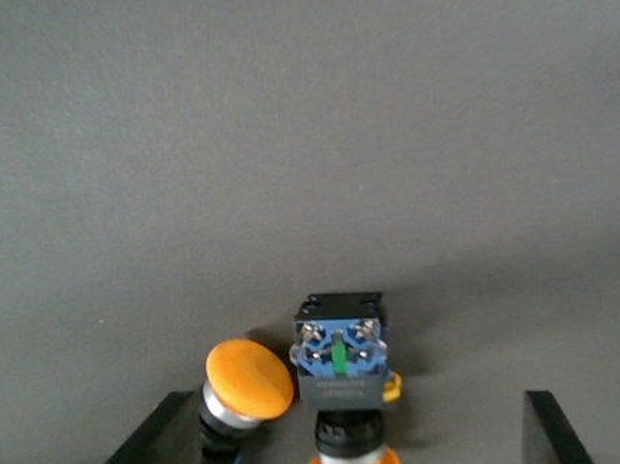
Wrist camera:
**Question:** How far away does the yellow button near x=250, y=381 sit from the point where this was shot?
A: 2 inches
B: 9 inches
C: 4 inches
D: 1 inch
**Answer:** B

